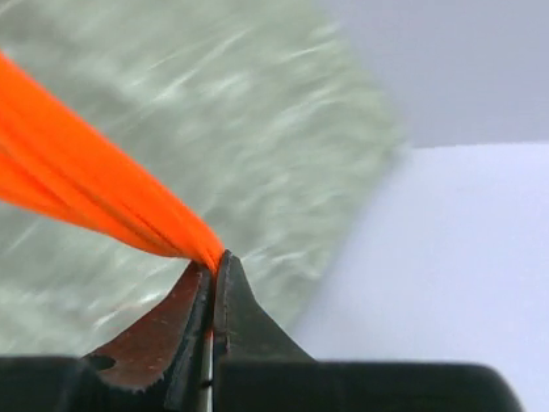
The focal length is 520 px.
1. Along the viewing direction, how far away is pixel <200, 274> (metres)?
around 0.126 m
2. What's the distance to pixel <318, 79> from the camera position (metres)?
around 0.543 m
3. Can you see whether pixel <16, 302> or pixel <436, 59> is farther from the camera?
pixel <436, 59>
4. Estimate the camera's range to pixel <528, 71>. Report lengths in metres.
around 0.482 m
5. How far is it from pixel <497, 11> over to pixel <149, 36> (metres)?
around 0.294 m
